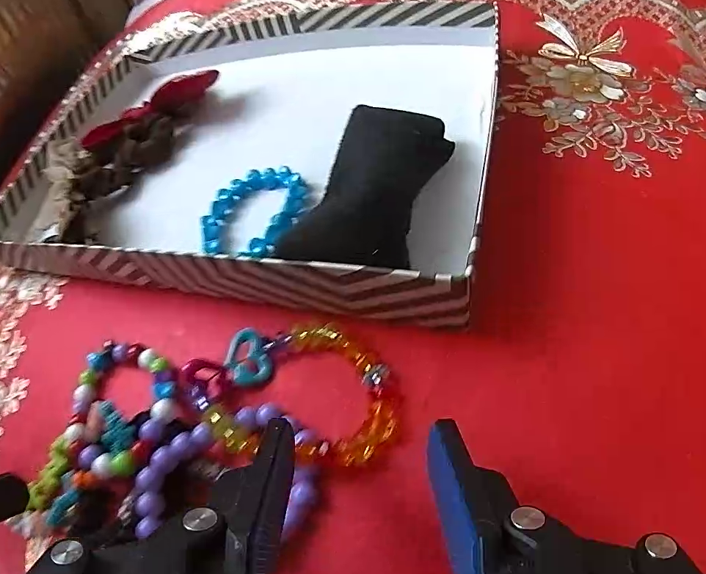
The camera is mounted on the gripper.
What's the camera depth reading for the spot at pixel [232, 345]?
about 0.177 meters
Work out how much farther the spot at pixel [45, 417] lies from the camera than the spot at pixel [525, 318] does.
about 0.025 meters
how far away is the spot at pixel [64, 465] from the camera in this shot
about 0.165 meters
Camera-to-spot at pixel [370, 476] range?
about 0.145 meters
